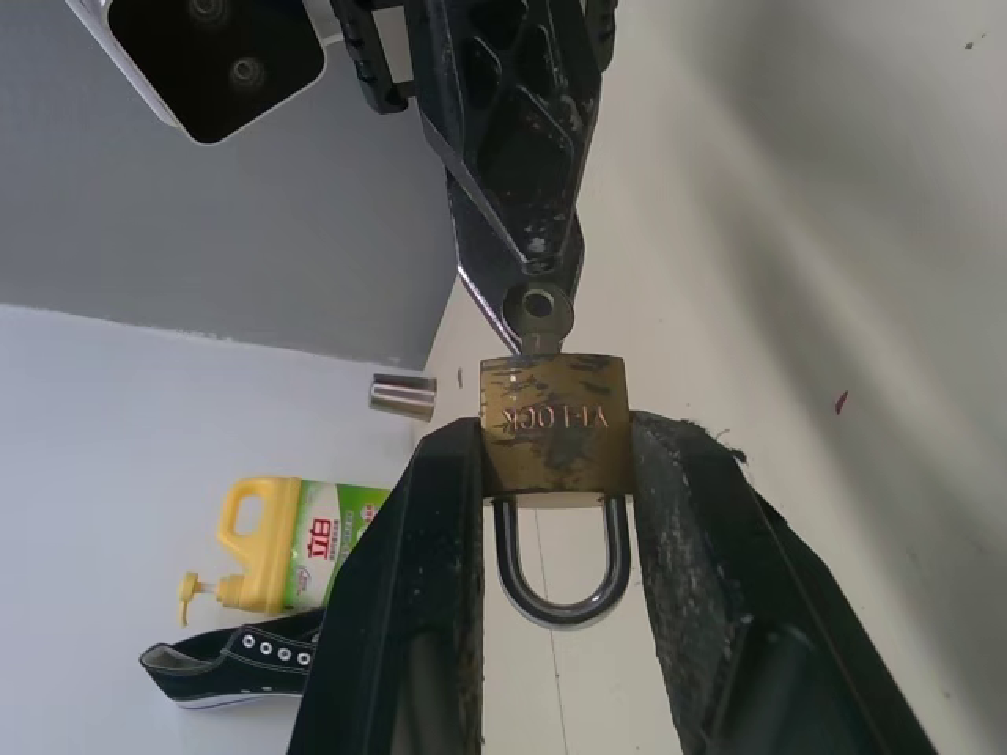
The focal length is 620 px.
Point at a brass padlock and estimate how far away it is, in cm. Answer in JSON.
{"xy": [554, 412], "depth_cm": 9.4}
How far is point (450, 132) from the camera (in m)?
0.093
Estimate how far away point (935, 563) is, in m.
0.134
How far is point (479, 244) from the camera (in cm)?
10.6
